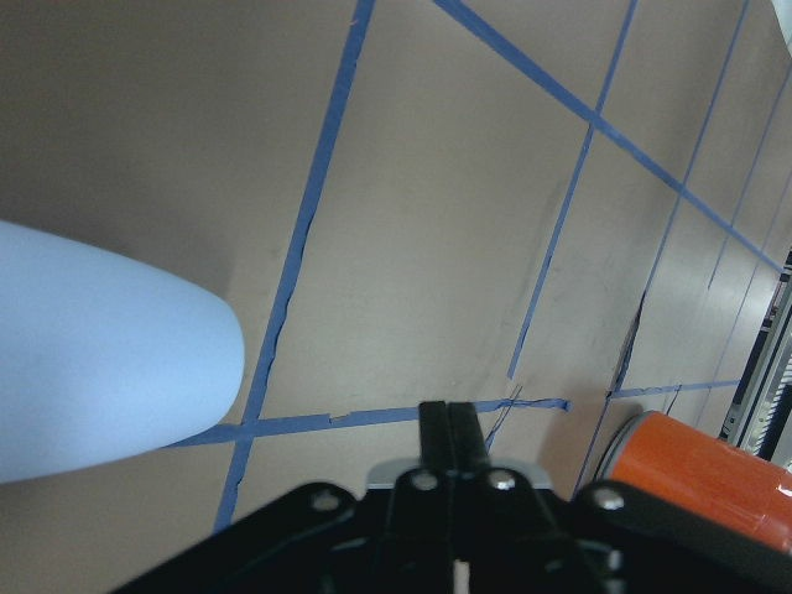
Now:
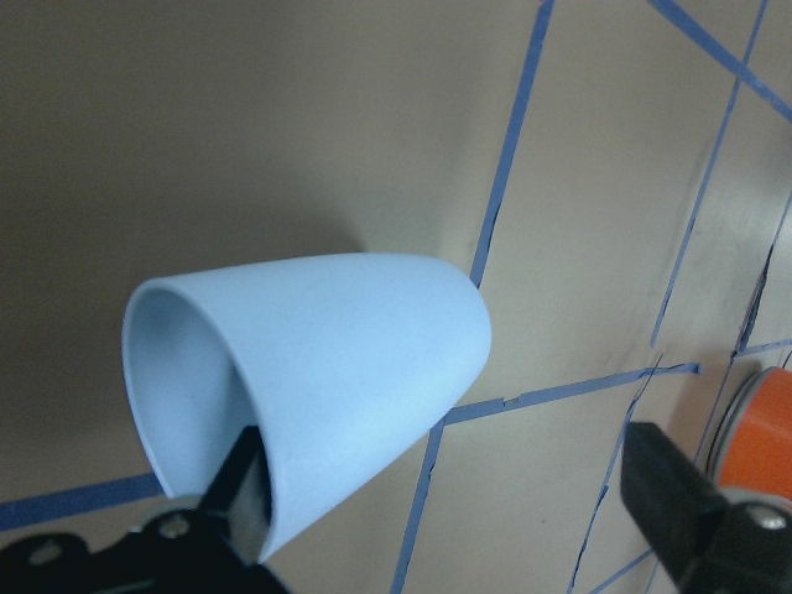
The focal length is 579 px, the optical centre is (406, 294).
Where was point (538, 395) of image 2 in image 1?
[373, 415]
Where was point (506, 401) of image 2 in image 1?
[333, 418]
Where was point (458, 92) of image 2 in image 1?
[256, 98]
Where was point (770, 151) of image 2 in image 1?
[634, 200]
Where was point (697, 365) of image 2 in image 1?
[566, 402]
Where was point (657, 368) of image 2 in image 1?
[518, 400]
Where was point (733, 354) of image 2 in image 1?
[608, 394]
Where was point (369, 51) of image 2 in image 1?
[143, 45]
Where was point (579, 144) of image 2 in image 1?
[408, 167]
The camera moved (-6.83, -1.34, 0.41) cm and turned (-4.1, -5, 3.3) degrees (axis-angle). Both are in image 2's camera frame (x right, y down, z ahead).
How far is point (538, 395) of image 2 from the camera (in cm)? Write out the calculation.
Match in image 1: (373, 415)
Lens distortion: small
With the camera's turn undone = (373, 415) rotated by (4.1, 5, -3.3) degrees = (429, 372)
Shift in x = 429 − 538 = -109 px
Pixels from centre = 429 − 406 = 23 px
Depth = (focal length × move right − pixels from centre × move ahead) / shift = (579 × (-6.83) − 23 × 0.41) / (-109) = (-3954.57 − 9.43) / (-109) = -3964 / (-109) = 36.4 cm
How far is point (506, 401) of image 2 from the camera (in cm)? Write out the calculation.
Match in image 1: (333, 418)
Lens distortion: small
With the camera's turn undone = (333, 418) rotated by (4.1, 5, -3.3) degrees = (390, 377)
Shift in x = 390 − 506 = -116 px
Pixels from centre = 390 − 406 = -16 px
Depth = (focal length × move right − pixels from centre × move ahead) / shift = (579 × (-6.83) − (-16) × 0.41) / (-116) = (-3954.57 − (-6.56)) / (-116) = -3948.01 / (-116) = 34.0 cm
